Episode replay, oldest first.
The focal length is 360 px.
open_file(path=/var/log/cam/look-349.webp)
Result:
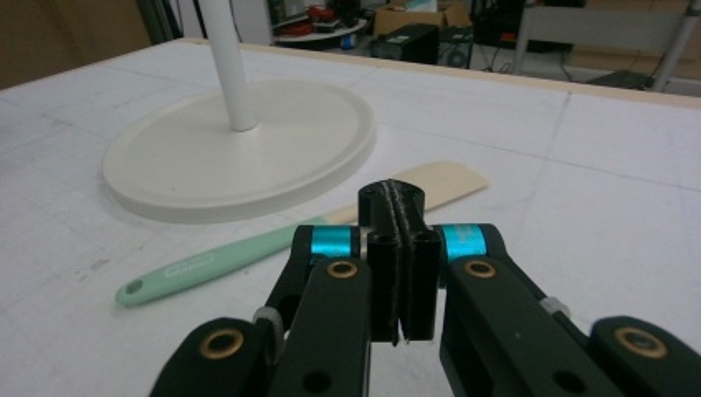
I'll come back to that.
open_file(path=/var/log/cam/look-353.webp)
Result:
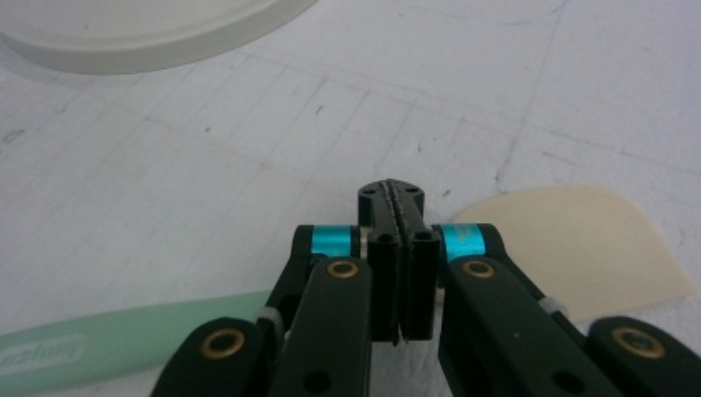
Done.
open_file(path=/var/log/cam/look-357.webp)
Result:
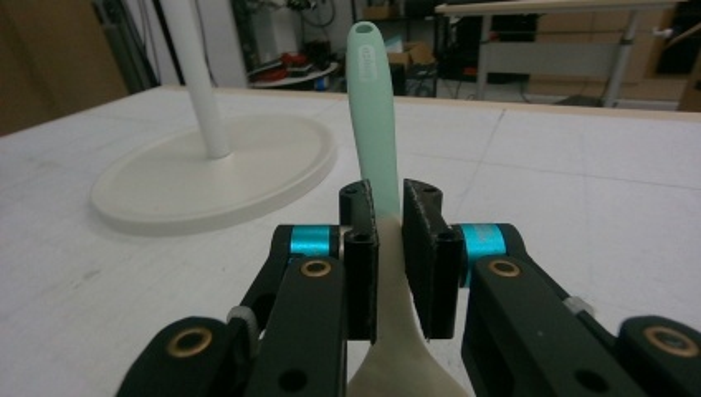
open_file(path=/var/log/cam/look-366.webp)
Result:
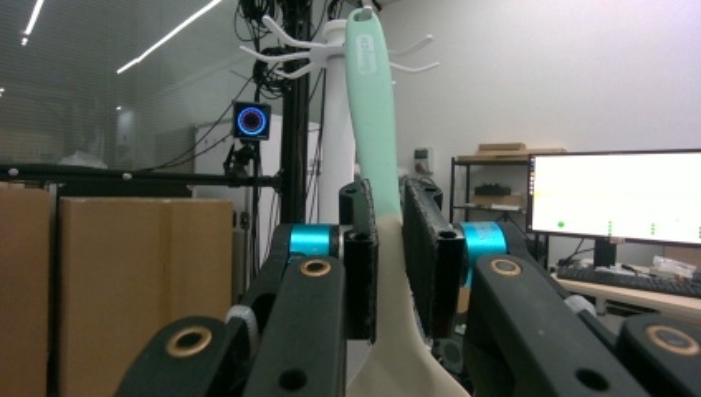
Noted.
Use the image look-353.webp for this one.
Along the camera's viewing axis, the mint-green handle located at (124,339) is 9.2 centimetres out.
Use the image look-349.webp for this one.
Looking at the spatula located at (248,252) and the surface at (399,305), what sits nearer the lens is the surface at (399,305).
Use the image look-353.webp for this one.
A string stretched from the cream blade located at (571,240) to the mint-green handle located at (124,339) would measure 12.8 centimetres.
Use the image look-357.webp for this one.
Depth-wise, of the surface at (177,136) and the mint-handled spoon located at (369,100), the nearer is the mint-handled spoon located at (369,100).
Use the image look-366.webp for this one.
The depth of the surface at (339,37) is 21.0 centimetres.
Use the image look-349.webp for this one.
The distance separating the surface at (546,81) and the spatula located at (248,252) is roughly 33.3 centimetres.
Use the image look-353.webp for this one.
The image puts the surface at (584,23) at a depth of 15.9 centimetres.
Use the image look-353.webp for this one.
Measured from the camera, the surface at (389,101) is 14.4 centimetres away.
